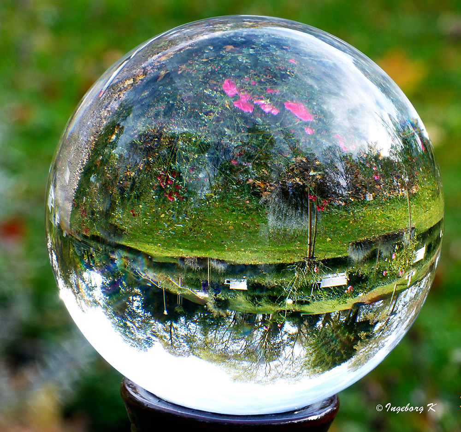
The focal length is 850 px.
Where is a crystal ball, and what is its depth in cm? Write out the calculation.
Position in the image: (245, 215)
Edge pixels: (184, 403), (303, 24)
Size in pixels = √((303 - 184)² + (403 - 24)²) = 397 px
Physical size ≈ 10.0 cm
Distance = focal length × physical size / size in pixels = 850 × 10.0 / 397 = 21.4 cm
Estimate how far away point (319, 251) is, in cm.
20.6
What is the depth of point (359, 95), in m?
0.22
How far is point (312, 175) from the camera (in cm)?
20.8
